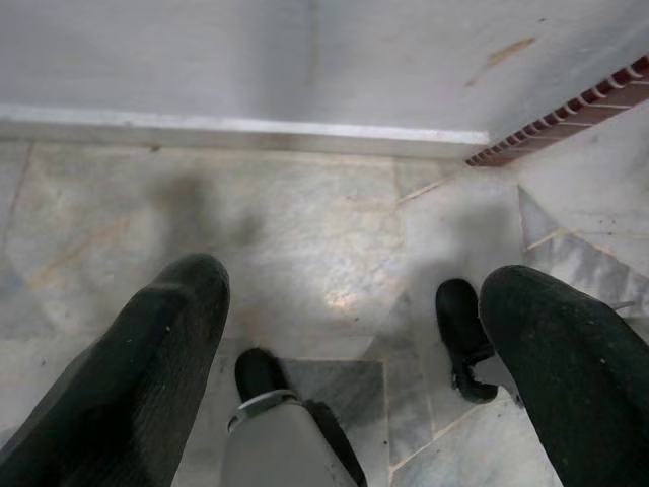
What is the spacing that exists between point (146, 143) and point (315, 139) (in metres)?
0.26

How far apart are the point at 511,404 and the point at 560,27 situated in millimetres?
564

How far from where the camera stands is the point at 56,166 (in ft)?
2.04

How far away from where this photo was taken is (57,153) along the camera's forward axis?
62.5 cm

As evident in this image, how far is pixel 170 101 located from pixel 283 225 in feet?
0.81

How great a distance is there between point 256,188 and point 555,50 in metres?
0.43

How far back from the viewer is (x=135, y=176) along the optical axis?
634 millimetres

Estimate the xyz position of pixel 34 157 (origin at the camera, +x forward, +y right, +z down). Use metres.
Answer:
(0.621, -0.445, -0.132)

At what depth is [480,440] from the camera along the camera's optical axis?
661mm

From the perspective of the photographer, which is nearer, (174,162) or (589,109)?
(589,109)

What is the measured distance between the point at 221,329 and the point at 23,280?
659 millimetres

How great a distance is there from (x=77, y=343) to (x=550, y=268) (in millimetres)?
762

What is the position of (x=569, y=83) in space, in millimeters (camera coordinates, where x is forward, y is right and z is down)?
(427, 251, -168)

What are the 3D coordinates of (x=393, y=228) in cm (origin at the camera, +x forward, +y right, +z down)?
(67.4, 10.7, -2.5)

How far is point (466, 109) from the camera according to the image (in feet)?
1.67

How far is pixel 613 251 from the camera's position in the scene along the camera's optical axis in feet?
2.35

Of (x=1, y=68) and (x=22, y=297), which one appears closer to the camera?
(x=1, y=68)

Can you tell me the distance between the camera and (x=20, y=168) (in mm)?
617

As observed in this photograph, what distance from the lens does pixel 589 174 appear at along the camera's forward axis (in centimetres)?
72.0

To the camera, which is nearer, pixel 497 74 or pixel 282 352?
pixel 497 74

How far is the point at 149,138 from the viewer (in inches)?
23.75
